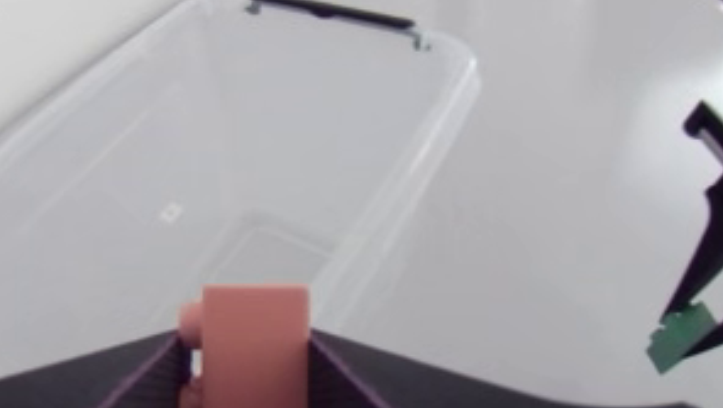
The orange brick at pixel x=252, y=370 appears at a camera distance of 9 cm.
In the comparison between the spot at pixel x=321, y=296 and the container at pixel x=213, y=138, the closer to the camera is the spot at pixel x=321, y=296.
In terms of distance to the camera, between the spot at pixel x=230, y=211 and the spot at pixel x=712, y=272 the larger belongs to the spot at pixel x=230, y=211.
The container at pixel x=213, y=138 and the spot at pixel x=511, y=106 are 30 cm apart.
Seen from the camera, the spot at pixel x=511, y=106 lies at a depth of 53 cm.
